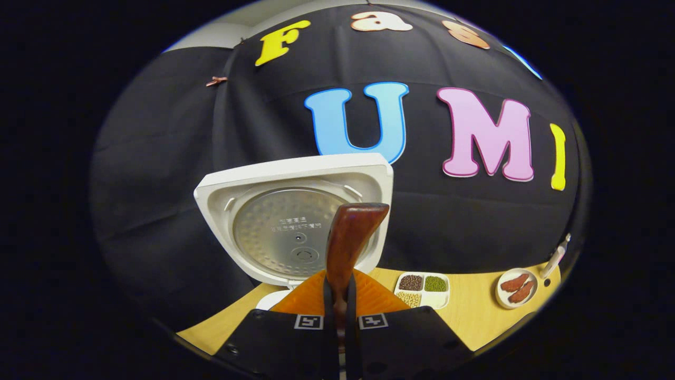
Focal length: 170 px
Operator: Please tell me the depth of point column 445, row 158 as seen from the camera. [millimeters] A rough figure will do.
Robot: 415
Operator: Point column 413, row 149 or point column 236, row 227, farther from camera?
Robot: point column 413, row 149
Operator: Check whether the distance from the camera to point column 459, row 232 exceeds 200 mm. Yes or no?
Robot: yes
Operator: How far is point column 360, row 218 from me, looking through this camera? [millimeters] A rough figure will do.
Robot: 88
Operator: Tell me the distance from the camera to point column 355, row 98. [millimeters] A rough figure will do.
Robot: 441
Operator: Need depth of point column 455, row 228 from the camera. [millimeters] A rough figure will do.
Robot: 459
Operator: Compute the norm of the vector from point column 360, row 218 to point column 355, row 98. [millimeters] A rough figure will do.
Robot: 497
